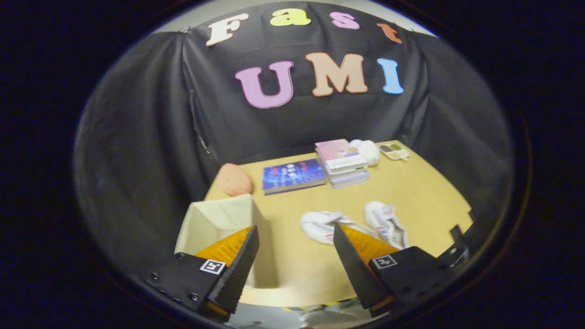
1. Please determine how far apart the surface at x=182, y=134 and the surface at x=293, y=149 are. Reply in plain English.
Roughly 66.5 cm.
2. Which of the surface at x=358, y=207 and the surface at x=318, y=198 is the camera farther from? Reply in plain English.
Looks like the surface at x=318, y=198.
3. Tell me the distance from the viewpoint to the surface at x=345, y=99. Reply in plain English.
Close to 72.0 cm.
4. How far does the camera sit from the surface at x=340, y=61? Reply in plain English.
57.4 cm.
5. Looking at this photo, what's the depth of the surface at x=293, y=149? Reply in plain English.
Around 89.0 cm.
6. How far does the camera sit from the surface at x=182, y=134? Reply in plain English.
62.8 cm from the camera.
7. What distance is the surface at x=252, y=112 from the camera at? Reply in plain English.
The surface at x=252, y=112 sits about 73.7 cm away.
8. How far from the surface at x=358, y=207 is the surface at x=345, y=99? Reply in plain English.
Somewhere around 65.2 cm.
